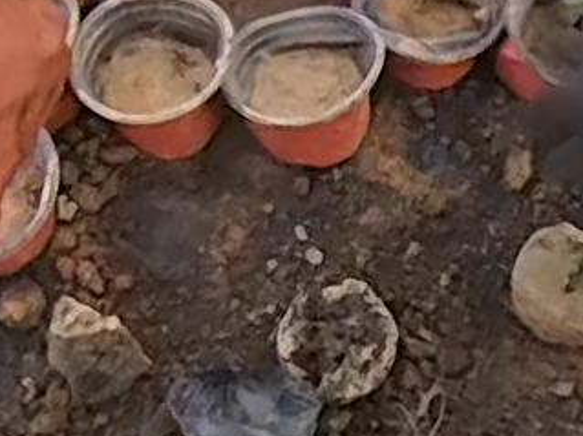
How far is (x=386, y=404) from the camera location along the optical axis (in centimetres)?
61.0

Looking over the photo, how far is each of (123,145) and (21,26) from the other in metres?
0.416

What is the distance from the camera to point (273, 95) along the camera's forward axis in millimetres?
660

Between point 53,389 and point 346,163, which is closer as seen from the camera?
point 53,389

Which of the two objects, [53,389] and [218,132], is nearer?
[53,389]

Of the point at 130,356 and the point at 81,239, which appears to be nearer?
the point at 130,356

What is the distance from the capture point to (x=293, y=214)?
26.52 inches

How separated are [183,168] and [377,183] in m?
0.128

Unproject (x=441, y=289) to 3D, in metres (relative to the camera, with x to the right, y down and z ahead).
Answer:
(0.095, 0.045, 0.653)

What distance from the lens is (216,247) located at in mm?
664

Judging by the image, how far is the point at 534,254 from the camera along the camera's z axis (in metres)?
0.626

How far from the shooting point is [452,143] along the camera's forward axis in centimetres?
69.1

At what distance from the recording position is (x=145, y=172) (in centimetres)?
68.1

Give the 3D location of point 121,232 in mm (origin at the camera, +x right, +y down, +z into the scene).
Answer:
(-108, 9, 667)

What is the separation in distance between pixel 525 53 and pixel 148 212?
26.4 cm

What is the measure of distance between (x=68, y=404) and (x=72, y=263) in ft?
0.296

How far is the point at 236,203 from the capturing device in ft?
2.226

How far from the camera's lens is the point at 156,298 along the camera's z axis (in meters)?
0.646

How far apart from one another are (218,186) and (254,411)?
0.512 feet

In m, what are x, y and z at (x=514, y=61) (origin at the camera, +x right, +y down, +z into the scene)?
(0.146, -0.103, 0.669)

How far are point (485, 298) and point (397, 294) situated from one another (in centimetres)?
5.5
